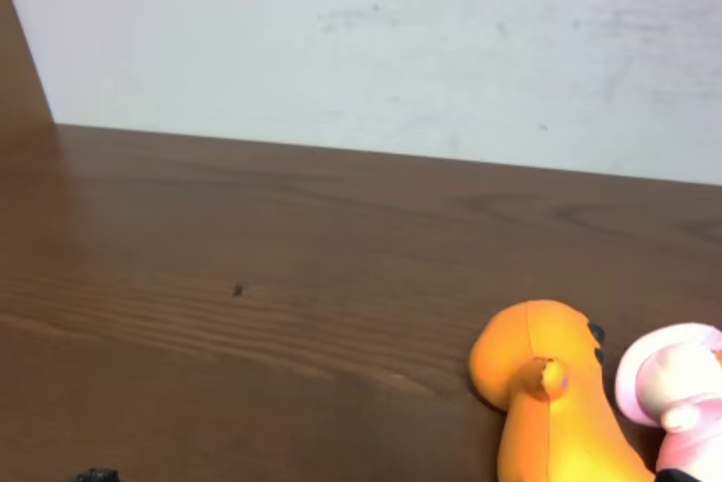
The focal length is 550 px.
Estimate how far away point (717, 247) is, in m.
0.463
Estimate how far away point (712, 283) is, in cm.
42.2
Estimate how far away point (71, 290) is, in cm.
40.5
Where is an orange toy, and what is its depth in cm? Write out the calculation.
Position in the image: (577, 479)
Opposite edges: (498, 462), (615, 421)
Span in the image = √((615 - 498)² + (462 - 421)²) = 124 px
Actual span ≈ 5.5 cm
Depth = focal length × actual span / span in the image = 550 × 5.5 / 124 = 24.4 cm
